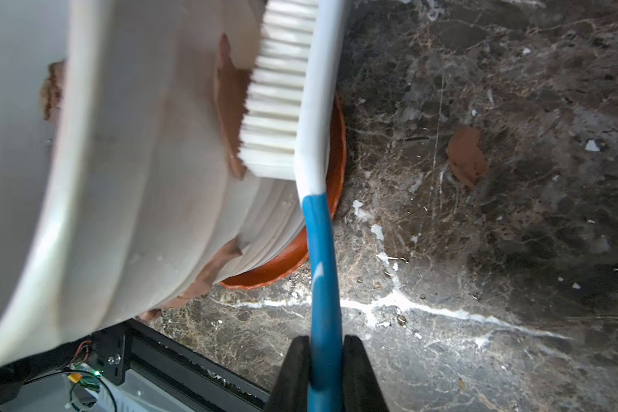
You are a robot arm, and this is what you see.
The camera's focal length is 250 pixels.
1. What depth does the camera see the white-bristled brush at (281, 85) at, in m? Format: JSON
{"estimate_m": 0.093}
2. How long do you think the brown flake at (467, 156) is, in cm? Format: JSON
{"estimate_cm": 3.9}
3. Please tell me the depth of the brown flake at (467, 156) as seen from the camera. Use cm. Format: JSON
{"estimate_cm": 17.5}
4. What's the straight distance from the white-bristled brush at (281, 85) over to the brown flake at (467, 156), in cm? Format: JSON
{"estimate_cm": 14.1}
